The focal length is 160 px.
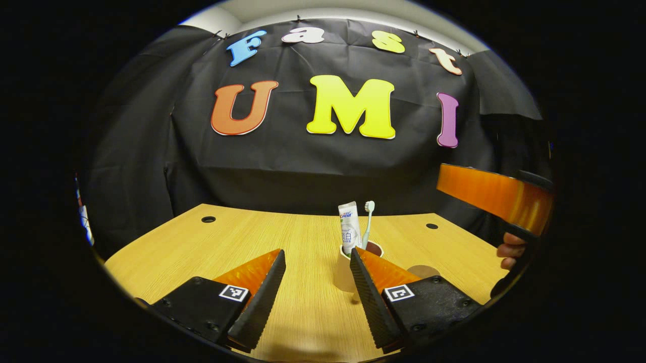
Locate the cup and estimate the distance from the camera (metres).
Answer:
(346, 272), 0.213 metres

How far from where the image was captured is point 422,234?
16.29 inches

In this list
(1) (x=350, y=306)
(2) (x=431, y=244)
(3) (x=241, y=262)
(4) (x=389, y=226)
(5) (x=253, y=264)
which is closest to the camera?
(5) (x=253, y=264)

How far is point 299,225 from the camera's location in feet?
1.56

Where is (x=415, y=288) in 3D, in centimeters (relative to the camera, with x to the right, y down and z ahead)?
(5.2, 6.5, 6.0)

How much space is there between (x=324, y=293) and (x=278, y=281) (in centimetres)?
16.5

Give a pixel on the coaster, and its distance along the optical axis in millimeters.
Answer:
(423,271), 246 millimeters

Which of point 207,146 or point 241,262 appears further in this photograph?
point 207,146

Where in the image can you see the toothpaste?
(349,228)

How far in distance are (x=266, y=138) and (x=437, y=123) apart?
717mm

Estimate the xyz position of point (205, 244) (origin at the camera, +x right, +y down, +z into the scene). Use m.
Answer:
(-0.278, 0.162, 0.292)

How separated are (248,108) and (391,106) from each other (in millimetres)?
576

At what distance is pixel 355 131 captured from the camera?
1.814 ft

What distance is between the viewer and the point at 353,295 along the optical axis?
209 millimetres

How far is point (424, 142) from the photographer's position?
548 millimetres

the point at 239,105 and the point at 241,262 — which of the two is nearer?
the point at 241,262

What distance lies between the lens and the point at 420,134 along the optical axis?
0.54 meters

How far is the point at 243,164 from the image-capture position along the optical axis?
1.796 feet

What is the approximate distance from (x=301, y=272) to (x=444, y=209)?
72.9cm

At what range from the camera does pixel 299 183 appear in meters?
0.57
